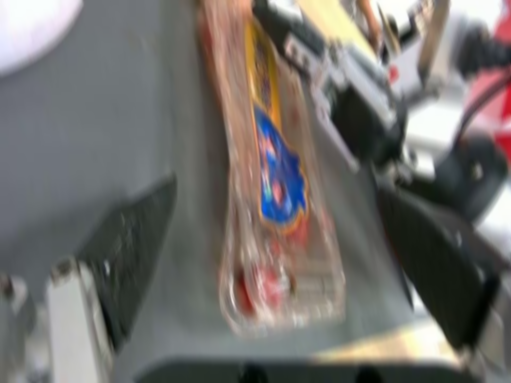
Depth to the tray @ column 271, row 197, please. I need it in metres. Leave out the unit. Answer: 0.154
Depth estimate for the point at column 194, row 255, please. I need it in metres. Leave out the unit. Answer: 0.148
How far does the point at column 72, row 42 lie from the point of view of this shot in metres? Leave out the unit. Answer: 0.138
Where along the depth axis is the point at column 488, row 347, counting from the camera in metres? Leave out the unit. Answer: 0.068
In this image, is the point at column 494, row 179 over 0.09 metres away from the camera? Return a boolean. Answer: True
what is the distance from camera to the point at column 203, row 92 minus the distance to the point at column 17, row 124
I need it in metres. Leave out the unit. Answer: 0.088
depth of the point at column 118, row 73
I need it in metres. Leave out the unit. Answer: 0.152
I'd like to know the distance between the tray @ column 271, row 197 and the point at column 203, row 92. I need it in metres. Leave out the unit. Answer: 0.089
